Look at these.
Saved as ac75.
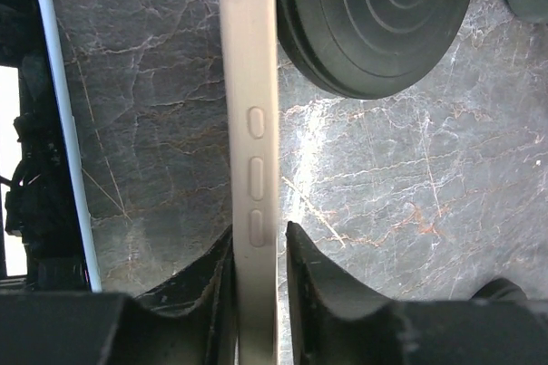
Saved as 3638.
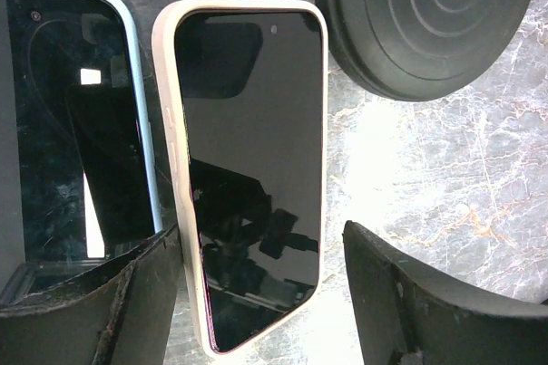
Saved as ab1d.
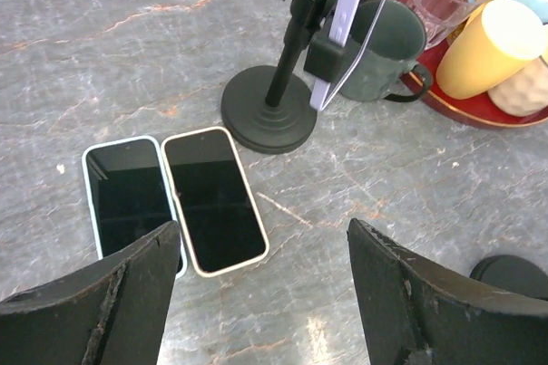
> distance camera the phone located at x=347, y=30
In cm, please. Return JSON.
{"answer_cm": 21.5}
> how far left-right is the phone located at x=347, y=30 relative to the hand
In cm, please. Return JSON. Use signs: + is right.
{"right_cm": 5.0}
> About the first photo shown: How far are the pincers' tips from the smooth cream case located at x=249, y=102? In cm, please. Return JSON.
{"answer_cm": 7.2}
